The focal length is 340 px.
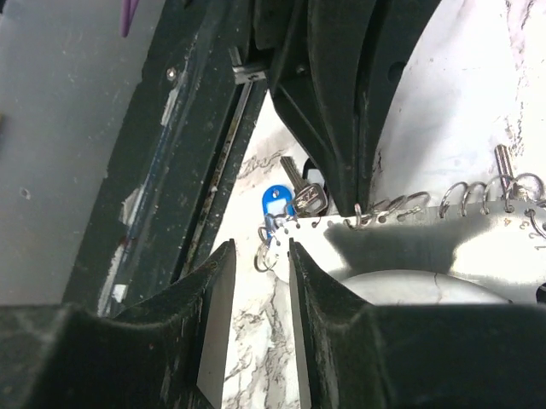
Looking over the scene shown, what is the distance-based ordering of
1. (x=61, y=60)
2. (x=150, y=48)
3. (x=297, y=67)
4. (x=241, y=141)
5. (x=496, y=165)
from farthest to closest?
(x=61, y=60) > (x=150, y=48) > (x=241, y=141) > (x=496, y=165) > (x=297, y=67)

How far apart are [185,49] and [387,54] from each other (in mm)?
240

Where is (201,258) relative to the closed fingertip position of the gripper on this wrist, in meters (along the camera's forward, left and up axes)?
(0.122, 0.053, -0.023)

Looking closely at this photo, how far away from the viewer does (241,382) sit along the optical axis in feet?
0.744

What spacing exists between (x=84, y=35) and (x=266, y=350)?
0.420 m

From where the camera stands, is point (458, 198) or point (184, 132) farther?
point (184, 132)

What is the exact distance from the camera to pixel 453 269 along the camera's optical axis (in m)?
0.181

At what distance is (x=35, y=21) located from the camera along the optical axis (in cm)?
46.9

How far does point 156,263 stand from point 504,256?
0.247 meters

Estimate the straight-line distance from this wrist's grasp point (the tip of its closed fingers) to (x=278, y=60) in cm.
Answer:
8.7

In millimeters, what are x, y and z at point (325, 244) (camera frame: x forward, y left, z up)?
(211, -32, -24)

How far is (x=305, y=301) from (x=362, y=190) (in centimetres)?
9.5

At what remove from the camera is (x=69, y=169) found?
362 millimetres

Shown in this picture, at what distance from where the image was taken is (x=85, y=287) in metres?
0.314

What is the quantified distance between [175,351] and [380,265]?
0.516ft

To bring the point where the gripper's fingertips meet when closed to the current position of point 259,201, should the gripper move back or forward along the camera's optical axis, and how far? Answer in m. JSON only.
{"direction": "forward", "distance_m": 0.098}

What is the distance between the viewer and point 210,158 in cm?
27.8

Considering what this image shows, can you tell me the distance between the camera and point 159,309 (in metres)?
0.078

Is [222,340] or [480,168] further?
[480,168]

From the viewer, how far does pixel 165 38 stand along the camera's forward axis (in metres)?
0.327

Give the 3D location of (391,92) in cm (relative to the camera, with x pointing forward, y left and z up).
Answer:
(14.1, -4.9, 4.8)

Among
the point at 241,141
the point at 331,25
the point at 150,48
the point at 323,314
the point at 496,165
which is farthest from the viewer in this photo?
the point at 150,48

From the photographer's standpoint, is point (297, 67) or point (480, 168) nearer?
point (297, 67)

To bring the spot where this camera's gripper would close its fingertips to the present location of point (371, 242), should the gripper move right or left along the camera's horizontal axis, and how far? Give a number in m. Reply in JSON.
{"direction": "right", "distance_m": 0.064}

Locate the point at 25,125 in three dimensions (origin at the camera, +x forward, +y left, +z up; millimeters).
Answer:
(427, 323, 104)

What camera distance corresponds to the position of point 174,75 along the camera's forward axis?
311 millimetres

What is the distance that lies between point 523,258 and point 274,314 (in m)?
0.146
